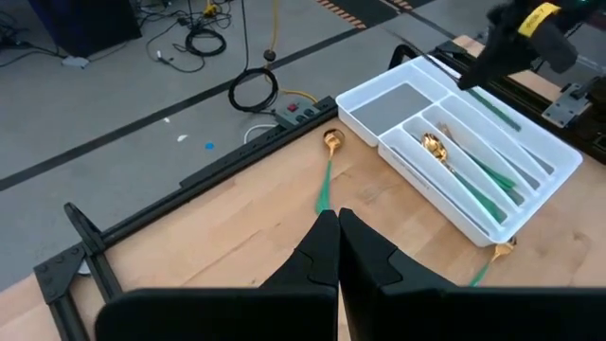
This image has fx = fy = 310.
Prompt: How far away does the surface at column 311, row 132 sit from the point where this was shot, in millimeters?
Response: 617 mm

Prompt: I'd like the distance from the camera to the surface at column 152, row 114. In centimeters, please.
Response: 175.7 cm

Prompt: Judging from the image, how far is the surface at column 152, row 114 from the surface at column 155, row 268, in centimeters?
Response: 154.9 cm

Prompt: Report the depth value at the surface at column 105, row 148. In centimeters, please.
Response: 159.5 cm

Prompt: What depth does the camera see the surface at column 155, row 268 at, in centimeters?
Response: 44.2 cm

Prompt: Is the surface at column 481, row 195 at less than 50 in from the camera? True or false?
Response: True

